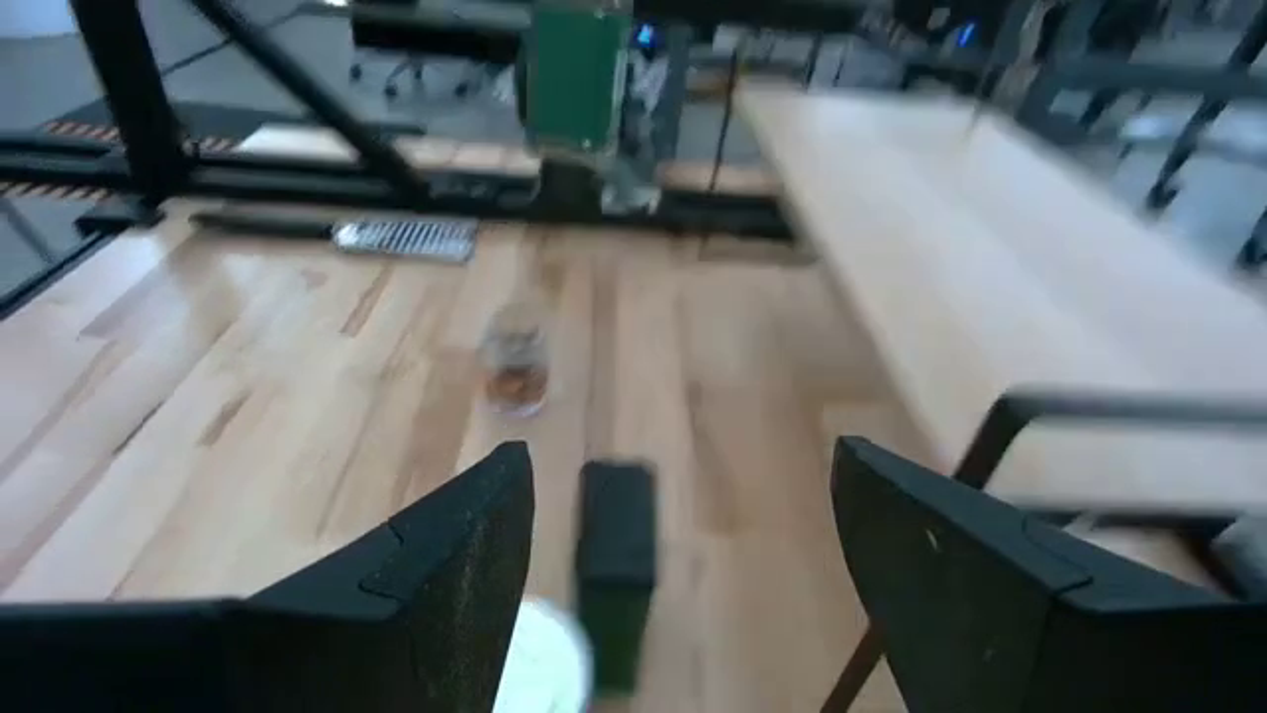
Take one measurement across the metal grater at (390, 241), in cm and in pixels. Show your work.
True span ~ 11.3 cm
Endpoints: (335, 241), (474, 241)
Span in the image = 474 - 335 = 139 px
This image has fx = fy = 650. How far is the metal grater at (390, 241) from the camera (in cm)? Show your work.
Distance = focal length * true span / span in the image = 650 * 11.3 / 139 = 52.8 cm
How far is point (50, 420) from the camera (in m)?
0.36
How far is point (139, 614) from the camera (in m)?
0.04
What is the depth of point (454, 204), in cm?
58.8
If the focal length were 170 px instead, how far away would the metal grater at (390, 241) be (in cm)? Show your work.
Distance = focal length * true span / span in the image = 170 * 11.3 / 139 = 13.8 cm
